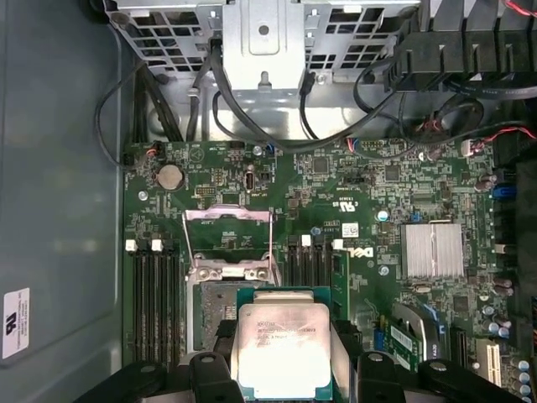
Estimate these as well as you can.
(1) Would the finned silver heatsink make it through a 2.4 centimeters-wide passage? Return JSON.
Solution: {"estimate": false}
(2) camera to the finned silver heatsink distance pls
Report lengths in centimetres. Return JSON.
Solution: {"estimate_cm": 25.6}
